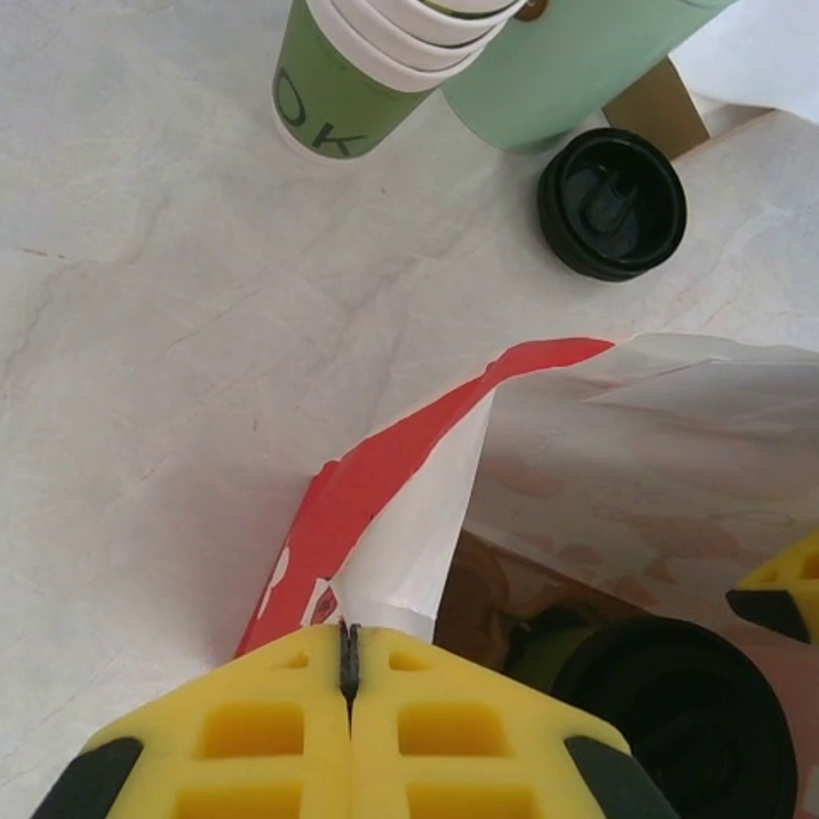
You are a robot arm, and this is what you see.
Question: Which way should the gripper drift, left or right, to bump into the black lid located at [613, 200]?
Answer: Right.

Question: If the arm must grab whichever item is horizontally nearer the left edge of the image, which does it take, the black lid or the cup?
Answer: The cup.

